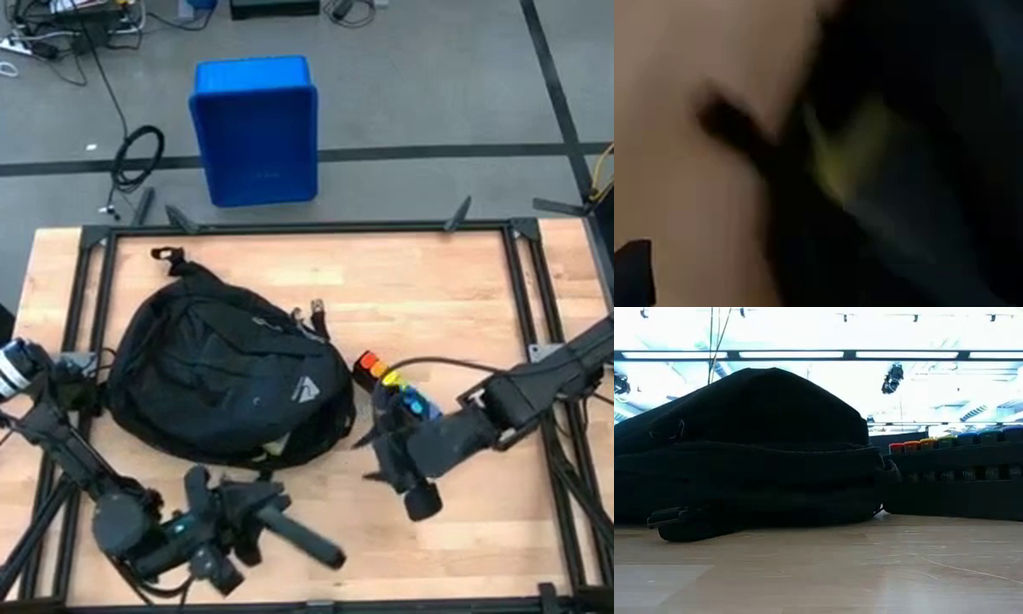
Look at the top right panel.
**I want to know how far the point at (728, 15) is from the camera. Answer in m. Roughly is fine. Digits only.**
0.39

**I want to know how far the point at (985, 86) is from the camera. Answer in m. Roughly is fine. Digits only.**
0.25

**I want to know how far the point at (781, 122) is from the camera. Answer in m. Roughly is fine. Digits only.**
0.36

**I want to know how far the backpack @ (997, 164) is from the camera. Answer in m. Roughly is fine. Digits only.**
0.23

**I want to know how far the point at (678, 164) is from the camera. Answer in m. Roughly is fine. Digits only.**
0.32

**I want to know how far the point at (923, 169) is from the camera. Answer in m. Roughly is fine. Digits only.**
0.32

